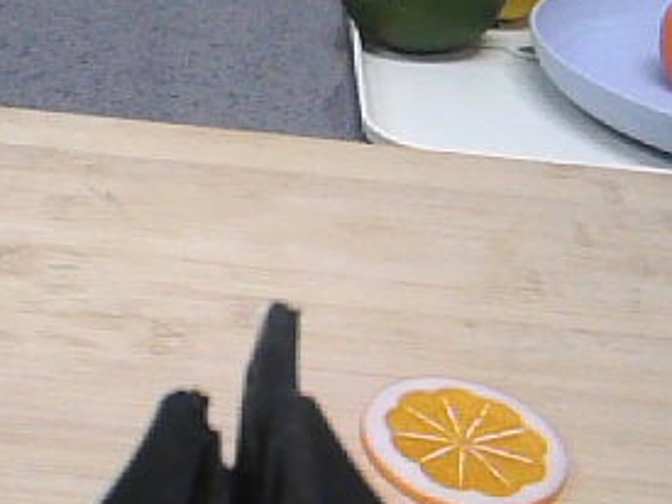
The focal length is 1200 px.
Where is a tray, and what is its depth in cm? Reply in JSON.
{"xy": [480, 103], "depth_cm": 61.1}
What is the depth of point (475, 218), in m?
0.47
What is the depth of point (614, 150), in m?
0.58
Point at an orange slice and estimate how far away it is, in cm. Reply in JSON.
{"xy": [453, 444], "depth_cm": 34.3}
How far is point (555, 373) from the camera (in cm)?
38.5
